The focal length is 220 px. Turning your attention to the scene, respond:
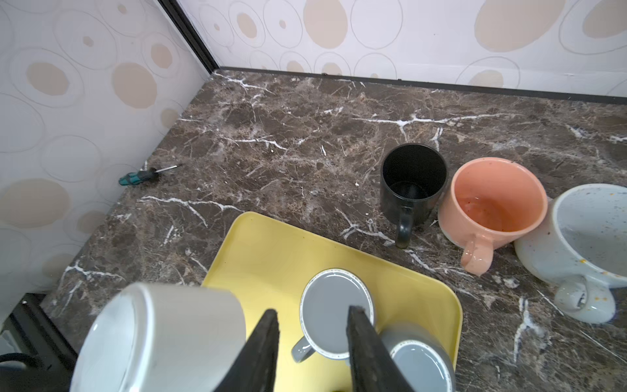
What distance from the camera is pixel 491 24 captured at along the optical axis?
0.36m

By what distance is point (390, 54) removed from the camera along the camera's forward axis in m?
0.47

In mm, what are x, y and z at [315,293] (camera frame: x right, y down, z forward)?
(2, 98, 231)

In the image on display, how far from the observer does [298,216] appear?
0.40m

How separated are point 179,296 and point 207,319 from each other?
2.7cm

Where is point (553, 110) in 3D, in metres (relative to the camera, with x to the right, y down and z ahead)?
(0.400, -0.129, 0.364)

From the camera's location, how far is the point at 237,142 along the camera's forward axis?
531 millimetres

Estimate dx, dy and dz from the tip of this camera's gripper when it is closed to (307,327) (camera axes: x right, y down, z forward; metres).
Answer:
(-0.005, 0.075, 0.125)

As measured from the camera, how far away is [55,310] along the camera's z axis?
461 mm

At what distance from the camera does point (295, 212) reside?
1.345 ft

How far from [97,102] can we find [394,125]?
2.279ft

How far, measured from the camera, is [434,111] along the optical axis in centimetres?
42.4

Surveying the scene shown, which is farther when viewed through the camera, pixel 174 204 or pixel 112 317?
pixel 174 204

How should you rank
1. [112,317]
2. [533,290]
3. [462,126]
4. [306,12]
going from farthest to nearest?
[306,12] → [462,126] → [533,290] → [112,317]

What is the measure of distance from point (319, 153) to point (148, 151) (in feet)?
1.78

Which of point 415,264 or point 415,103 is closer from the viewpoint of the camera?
point 415,264

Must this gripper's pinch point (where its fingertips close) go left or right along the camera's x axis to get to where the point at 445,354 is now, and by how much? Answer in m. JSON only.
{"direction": "right", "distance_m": 0.124}

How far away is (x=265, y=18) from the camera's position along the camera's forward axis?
53.3 cm

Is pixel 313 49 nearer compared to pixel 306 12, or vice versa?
pixel 306 12

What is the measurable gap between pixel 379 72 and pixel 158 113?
632mm

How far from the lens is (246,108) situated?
578 millimetres

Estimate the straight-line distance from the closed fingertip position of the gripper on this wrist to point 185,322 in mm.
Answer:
109

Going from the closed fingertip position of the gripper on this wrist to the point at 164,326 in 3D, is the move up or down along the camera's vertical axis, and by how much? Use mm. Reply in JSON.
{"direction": "down", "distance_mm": 29}

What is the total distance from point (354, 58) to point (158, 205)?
56.4cm

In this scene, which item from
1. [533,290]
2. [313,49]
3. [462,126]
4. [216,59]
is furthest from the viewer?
[216,59]

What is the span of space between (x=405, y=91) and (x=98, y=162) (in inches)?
29.84

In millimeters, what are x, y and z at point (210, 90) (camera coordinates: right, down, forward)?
(-308, -291, 660)
